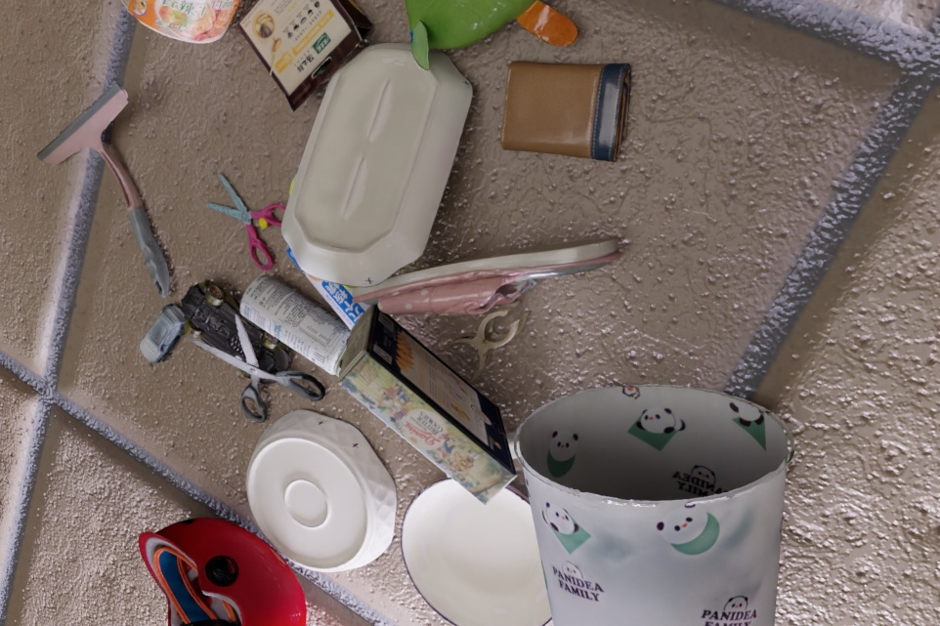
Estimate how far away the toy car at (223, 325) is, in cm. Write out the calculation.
Opposite edges: (177, 303), (291, 360)
Physical size across the view: about 15.5 cm
Apparent size = sqrt((291 - 177)^2 + (360 - 303)^2) = 127 px
Focal length: about 900 px
Distance from the camera = focal length * physical size / apparent size = 900 * 15.5 / 127 = 109.8 cm
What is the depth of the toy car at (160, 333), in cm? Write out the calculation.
Opposite edges: (181, 309), (146, 360)
Physical size across the view: about 8.0 cm
Apparent size = sqrt((181 - 146)^2 + (360 - 309)^2) = 62 px
Distance from the camera = focal length * physical size / apparent size = 900 * 8.0 / 62 = 116.1 cm
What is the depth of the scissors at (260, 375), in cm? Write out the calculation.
Opposite edges: (190, 336), (323, 395)
Physical size across the view: about 17.4 cm
Apparent size = sqrt((323 - 190)^2 + (395 - 336)^2) = 145 px
Distance from the camera = focal length * physical size / apparent size = 900 * 17.4 / 145 = 108.0 cm
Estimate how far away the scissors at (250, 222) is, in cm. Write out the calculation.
Opposite edges: (219, 173), (270, 269)
Physical size across the view: about 13.0 cm
Apparent size = sqrt((270 - 219)^2 + (269 - 173)^2) = 109 px
Distance from the camera = focal length * physical size / apparent size = 900 * 13.0 / 109 = 107.3 cm
